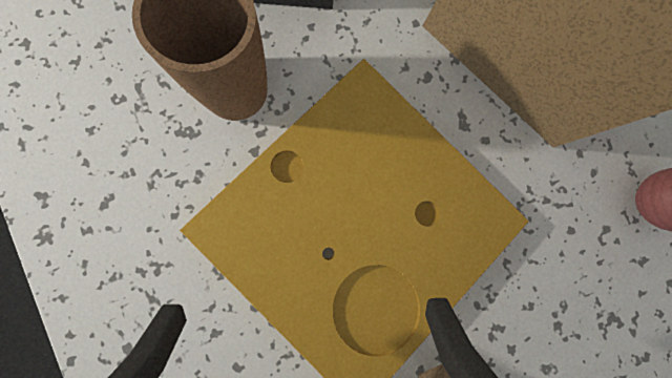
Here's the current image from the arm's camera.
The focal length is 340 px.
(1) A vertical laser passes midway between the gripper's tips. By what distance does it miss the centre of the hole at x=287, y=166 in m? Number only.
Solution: 0.071
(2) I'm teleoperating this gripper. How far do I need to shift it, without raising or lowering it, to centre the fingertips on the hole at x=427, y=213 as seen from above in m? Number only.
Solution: 0.083
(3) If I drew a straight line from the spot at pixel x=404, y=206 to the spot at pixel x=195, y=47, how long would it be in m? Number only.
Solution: 0.147
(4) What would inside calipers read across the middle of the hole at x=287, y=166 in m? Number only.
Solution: 0.019
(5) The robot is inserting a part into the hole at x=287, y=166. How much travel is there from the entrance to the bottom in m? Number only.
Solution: 0.005
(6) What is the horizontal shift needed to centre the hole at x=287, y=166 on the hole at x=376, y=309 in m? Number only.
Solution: 0.098
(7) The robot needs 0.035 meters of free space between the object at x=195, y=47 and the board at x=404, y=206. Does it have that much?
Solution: Nope
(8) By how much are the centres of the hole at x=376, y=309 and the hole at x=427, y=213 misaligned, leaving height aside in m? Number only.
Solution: 0.063
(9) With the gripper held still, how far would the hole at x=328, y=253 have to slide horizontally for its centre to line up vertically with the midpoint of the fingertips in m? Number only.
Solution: 0.023
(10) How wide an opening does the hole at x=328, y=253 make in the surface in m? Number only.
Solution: 0.007
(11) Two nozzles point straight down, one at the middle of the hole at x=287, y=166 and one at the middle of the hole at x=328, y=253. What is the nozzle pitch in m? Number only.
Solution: 0.056
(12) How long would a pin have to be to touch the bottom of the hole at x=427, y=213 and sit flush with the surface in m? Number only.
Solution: 0.008
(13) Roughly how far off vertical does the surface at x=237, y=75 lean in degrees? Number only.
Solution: 1
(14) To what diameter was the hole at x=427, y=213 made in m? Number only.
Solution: 0.015
